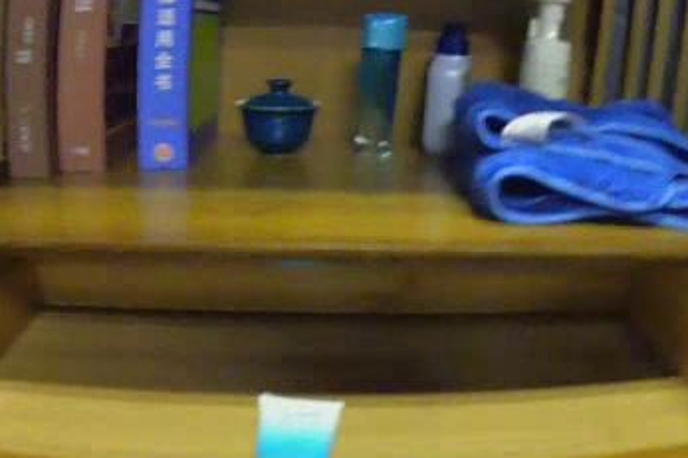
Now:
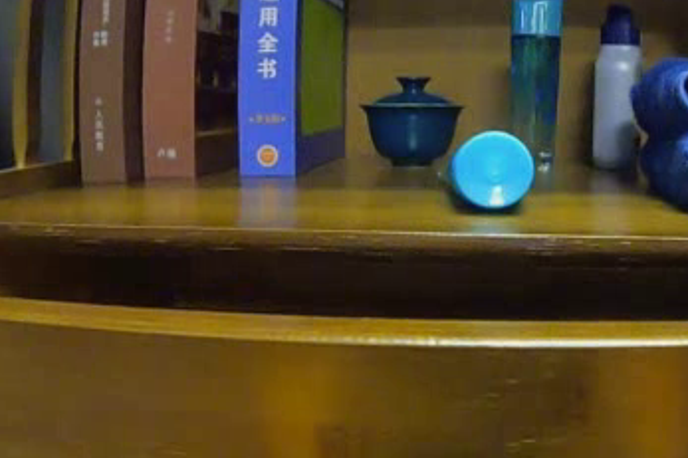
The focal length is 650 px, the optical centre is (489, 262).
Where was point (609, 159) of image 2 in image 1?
[435, 149]
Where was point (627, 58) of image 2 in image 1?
[457, 67]
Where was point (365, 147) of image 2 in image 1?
[238, 135]
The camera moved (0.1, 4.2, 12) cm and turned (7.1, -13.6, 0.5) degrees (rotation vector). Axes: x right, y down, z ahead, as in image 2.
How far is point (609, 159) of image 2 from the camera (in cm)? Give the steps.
Match in image 1: (435, 149)
Lens distortion: too large to triangulate
Depth ~ 46.5 cm
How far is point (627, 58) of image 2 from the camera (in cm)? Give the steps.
Match in image 1: (457, 67)
Lens distortion: too large to triangulate
Depth ~ 44.4 cm
